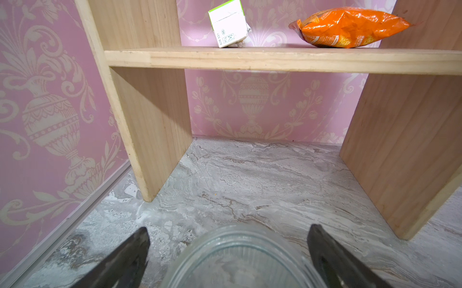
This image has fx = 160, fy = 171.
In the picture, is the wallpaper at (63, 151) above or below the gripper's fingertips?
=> Above
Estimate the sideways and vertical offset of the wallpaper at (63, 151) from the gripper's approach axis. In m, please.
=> Left by 0.299 metres / down by 0.059 metres
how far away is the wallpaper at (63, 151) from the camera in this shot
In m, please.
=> 0.291 metres
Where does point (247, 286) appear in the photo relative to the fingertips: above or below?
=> Below
